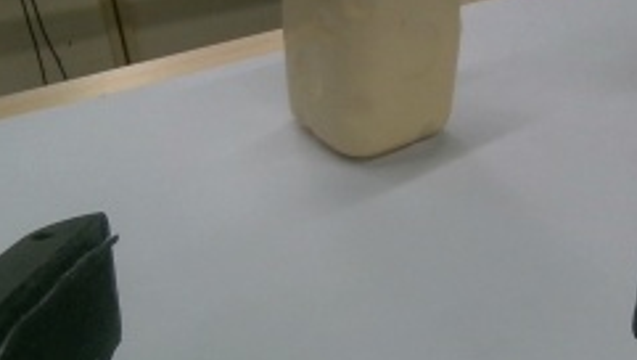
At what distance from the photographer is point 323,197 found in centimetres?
30.2

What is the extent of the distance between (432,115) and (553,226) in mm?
96

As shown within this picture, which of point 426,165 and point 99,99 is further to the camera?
point 99,99

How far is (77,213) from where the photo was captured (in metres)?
0.296

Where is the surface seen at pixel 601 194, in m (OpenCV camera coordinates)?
(0.147, 0.008, 0.296)

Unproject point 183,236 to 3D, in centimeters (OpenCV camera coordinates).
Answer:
(-6.5, 2.8, 27.7)

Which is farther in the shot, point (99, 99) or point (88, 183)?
point (99, 99)

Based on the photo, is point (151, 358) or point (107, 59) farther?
point (107, 59)

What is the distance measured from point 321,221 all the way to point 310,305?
0.189 feet

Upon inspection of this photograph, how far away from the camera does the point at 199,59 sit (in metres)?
0.520

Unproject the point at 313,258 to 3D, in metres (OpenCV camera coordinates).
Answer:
(-0.002, 0.036, 0.262)

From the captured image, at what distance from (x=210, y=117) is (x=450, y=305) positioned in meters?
0.213

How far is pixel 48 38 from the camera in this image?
1.345m

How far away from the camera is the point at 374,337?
0.221 m

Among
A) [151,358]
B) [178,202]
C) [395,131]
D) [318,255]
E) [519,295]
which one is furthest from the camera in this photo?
[395,131]

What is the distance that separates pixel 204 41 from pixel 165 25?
0.399ft

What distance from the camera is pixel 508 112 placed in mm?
375

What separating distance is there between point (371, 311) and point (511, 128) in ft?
0.591

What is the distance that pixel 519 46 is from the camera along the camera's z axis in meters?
0.469

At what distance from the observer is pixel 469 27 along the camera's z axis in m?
0.508

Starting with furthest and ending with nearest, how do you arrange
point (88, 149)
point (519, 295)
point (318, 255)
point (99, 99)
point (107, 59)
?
point (107, 59) → point (99, 99) → point (88, 149) → point (318, 255) → point (519, 295)

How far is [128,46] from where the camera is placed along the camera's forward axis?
1.476 metres

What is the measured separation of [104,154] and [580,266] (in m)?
0.267
